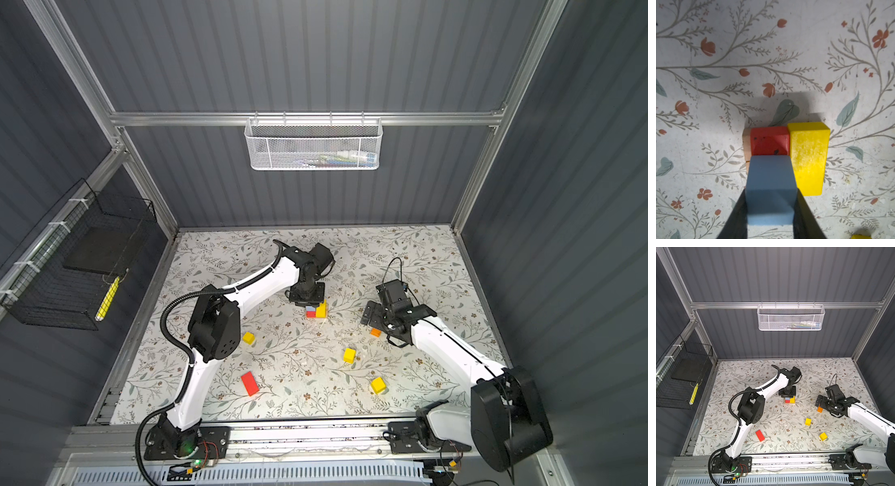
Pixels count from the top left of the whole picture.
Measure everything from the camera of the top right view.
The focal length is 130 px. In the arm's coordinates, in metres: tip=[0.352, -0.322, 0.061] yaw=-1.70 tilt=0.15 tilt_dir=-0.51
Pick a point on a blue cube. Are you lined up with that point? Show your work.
Blue cube: at (770, 178)
Spot straight below the gripper: (769, 197)
Offset right in the image ≈ 0.001 m
Offset up in the image ≈ 0.019 m
Image right, in the arm's axes = (cos(yaw), sin(yaw)) = (cos(-1.70), sin(-1.70)) = (-0.129, -0.992)
Image up, in the arm's axes = (-sin(yaw), cos(yaw)) = (0.992, -0.129)
Move = offset right × image right + offset up × image up = 0.001 × (-0.129, -0.992) + 0.019 × (0.992, -0.129) = (0.019, -0.003) m
Goal = tip + move = (0.352, -0.322) + (0.019, -0.003) = (0.371, -0.325) m
Length of the move = √(0.019² + (-0.003)²) = 0.019 m
Lined up (within 0.02 m)? 0.019 < 0.02, so yes
